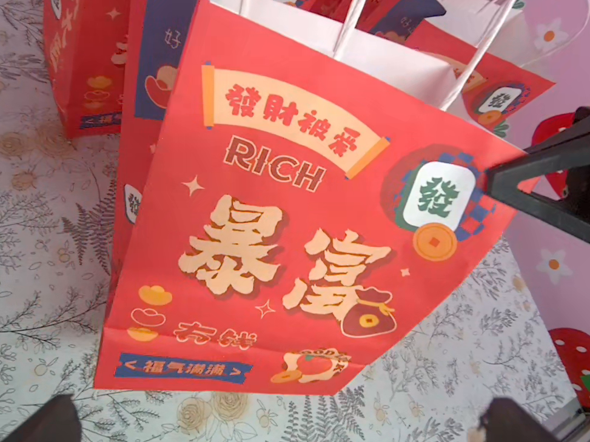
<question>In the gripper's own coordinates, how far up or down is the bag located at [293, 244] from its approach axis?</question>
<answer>The up/down offset of the bag located at [293, 244] from the tool axis, in the gripper's frame, is 5 cm down.</answer>
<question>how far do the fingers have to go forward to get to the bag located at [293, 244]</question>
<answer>Along the gripper's pointing direction, the bag lies ahead of the fingertips by 14 cm.</answer>
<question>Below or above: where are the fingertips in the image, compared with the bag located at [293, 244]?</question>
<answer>The fingertips appear below the bag located at [293, 244] in the image.</answer>
